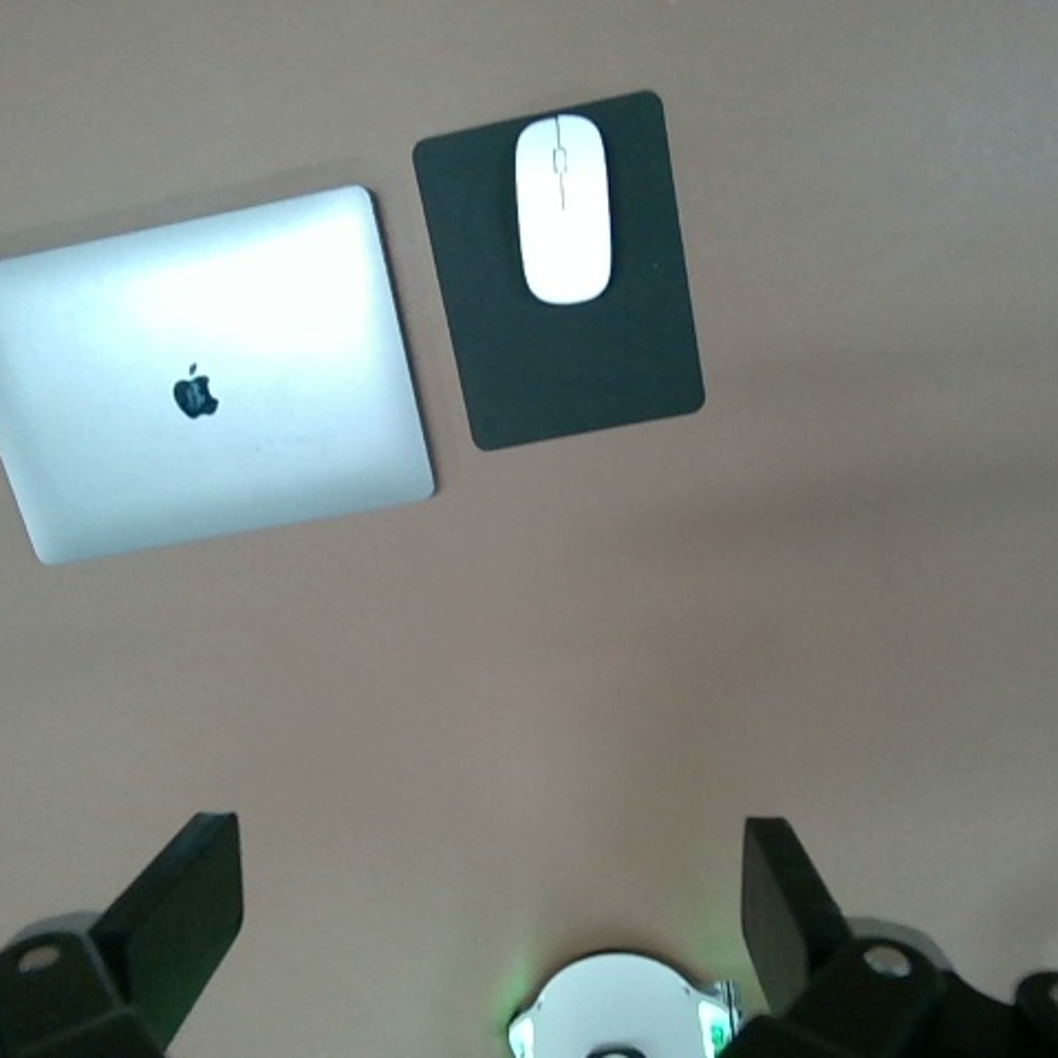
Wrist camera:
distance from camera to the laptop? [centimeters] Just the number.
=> 58.9
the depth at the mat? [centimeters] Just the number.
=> 58.6
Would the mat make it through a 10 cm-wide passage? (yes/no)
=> no
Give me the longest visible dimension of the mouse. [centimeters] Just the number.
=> 11.3
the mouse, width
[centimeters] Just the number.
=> 5.7
